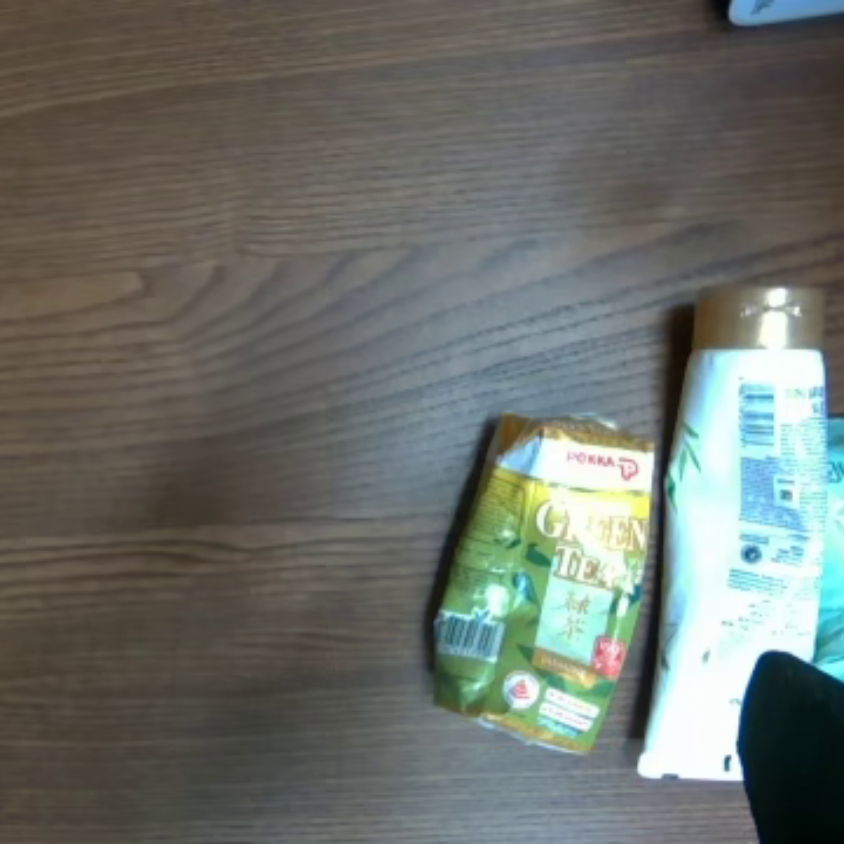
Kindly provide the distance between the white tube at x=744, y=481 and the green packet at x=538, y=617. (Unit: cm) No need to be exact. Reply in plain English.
Measured point to point, the white tube at x=744, y=481 and the green packet at x=538, y=617 are 10 centimetres apart.
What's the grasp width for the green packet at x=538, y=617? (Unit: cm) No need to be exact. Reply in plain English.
Width-wise, the green packet at x=538, y=617 comes in at 7 centimetres.
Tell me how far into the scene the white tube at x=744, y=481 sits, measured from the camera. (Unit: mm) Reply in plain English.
The white tube at x=744, y=481 sits 309 millimetres from the camera.
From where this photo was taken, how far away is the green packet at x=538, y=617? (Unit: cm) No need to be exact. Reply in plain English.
In this image, the depth of the green packet at x=538, y=617 is roughly 31 centimetres.
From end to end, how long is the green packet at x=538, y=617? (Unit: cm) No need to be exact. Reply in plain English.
At its longest, the green packet at x=538, y=617 measures roughly 13 centimetres.
